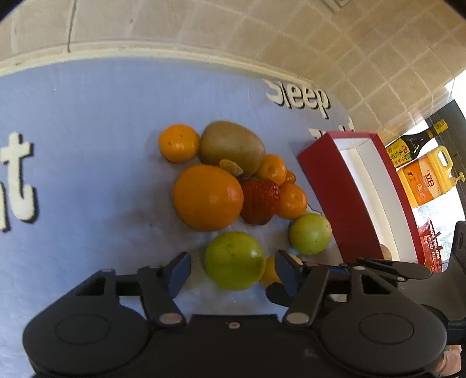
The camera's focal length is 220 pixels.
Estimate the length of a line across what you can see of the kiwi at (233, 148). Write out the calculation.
True span ~ 6.5 cm
Edges: (201, 135), (262, 161)
Apparent span = sqrt((262 - 201)**2 + (161 - 135)**2) = 66 px
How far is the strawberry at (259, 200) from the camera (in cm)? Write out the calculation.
True span ~ 4.5 cm
Edges: (259, 225), (260, 179)
Apparent span = sqrt((260 - 259)**2 + (225 - 179)**2) = 46 px
Distance = focal length * true span / apparent span = 220 * 4.5 / 46 = 21.5 cm
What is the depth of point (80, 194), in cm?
14.1
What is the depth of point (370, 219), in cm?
23.2
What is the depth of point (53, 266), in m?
0.11
